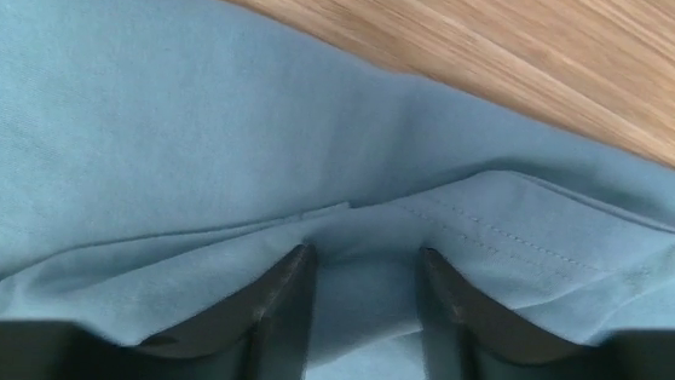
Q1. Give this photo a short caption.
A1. Blue-green fabric on a wooden surface

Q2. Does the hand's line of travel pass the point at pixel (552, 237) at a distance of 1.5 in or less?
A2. No.

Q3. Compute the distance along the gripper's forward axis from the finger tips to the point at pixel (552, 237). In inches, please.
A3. 0.4 in.

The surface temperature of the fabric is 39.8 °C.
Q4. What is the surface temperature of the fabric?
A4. The fabric's surface temperature is 39.8 °C.

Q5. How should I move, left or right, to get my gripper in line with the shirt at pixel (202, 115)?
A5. Left.

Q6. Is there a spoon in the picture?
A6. No, there is no spoon in view.

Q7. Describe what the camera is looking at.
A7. A blue-green piece of fabric, possibly a garment, lies folded and wrinkled on a light wood-grain surface. Part of it has visible lines of stitching. Two dark gripper fingers reach in from the bottom edge of the view.

